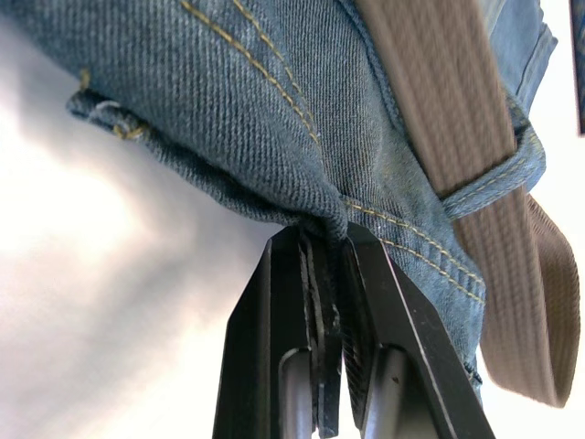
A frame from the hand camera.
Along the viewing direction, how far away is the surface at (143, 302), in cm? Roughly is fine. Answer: 9 cm
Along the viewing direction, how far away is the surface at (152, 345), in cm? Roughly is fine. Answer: 9 cm
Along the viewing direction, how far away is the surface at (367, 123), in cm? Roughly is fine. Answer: 11 cm
